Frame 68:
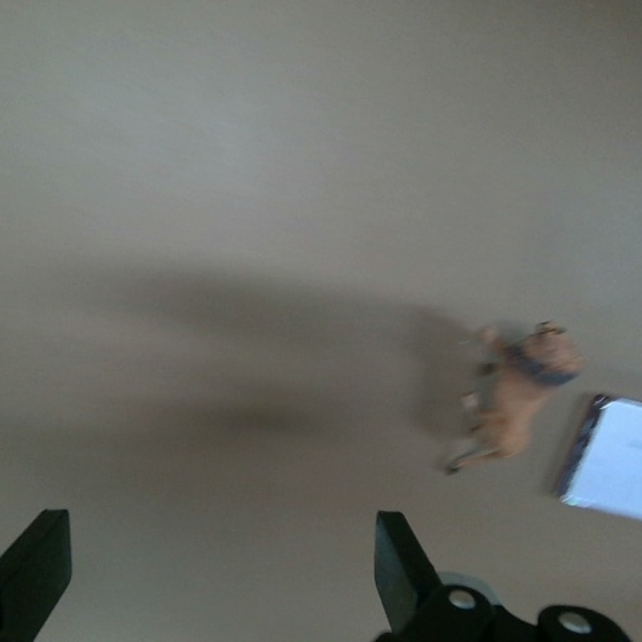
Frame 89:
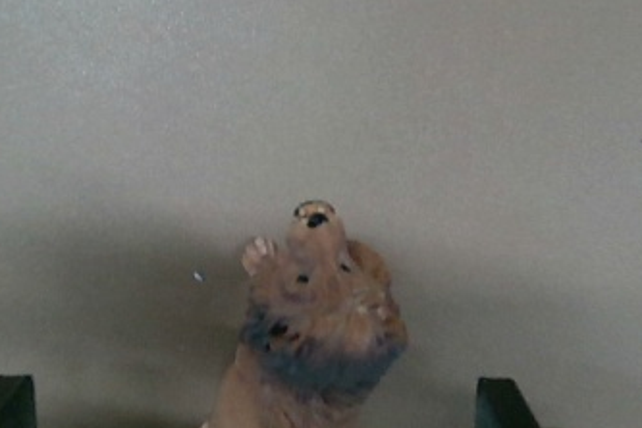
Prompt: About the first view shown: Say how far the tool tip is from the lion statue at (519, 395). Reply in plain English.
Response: Distance from the fingertips to the lion statue at (519, 395): 25.5 centimeters.

